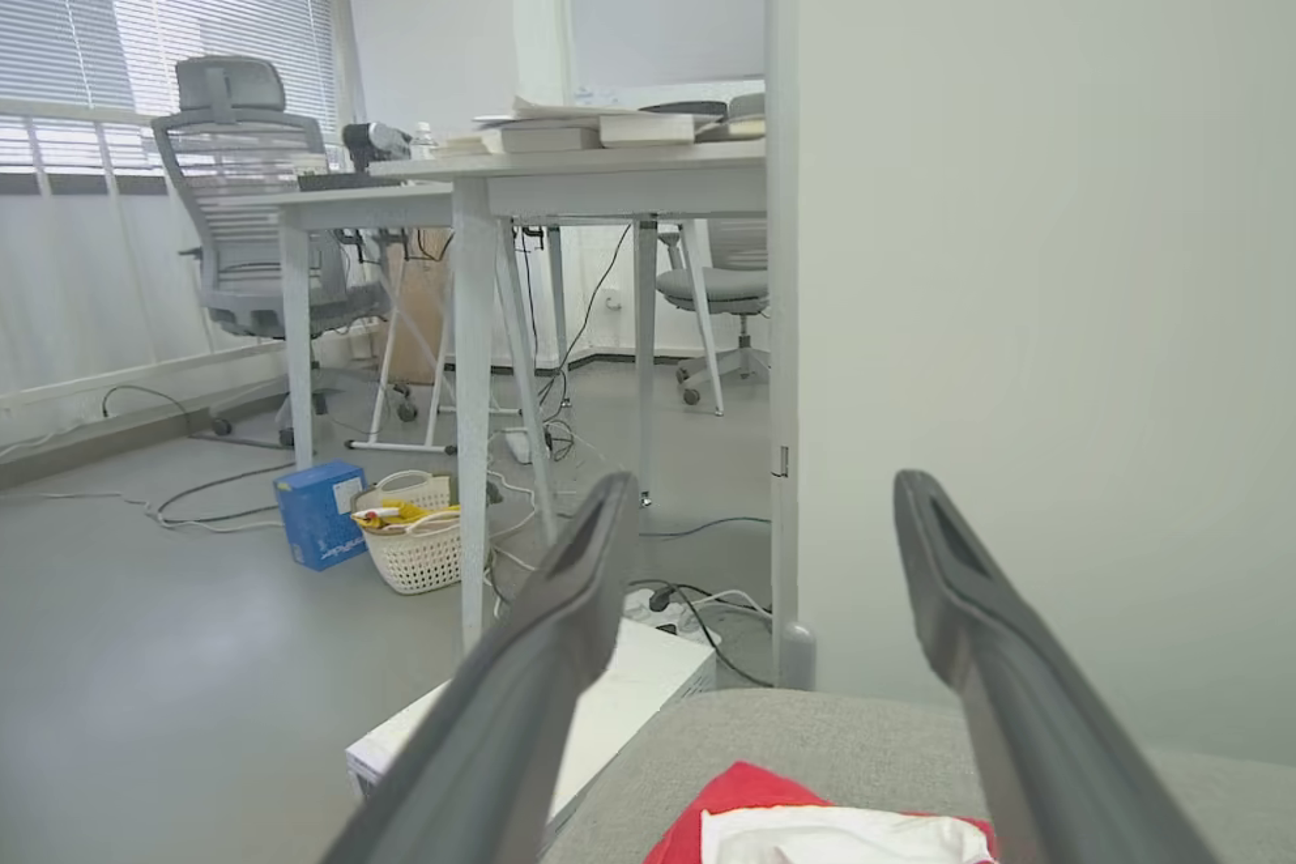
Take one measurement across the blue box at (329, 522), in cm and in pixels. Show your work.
Actual size ~ 21.3 cm
Edges: (315, 467), (340, 560)
Apparent size = sqrt((340 - 315)**2 + (560 - 467)**2) = 96 px
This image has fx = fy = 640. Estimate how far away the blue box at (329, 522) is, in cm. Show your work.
Distance from the camera = focal length * actual size / apparent size = 640 * 21.3 / 96 = 142.0 cm
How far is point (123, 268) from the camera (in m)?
2.15
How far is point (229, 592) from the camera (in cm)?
130.8
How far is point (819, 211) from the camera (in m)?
0.55
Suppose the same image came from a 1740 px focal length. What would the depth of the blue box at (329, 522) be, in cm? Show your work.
Distance from the camera = focal length * actual size / apparent size = 1740 * 21.3 / 96 = 386.1 cm
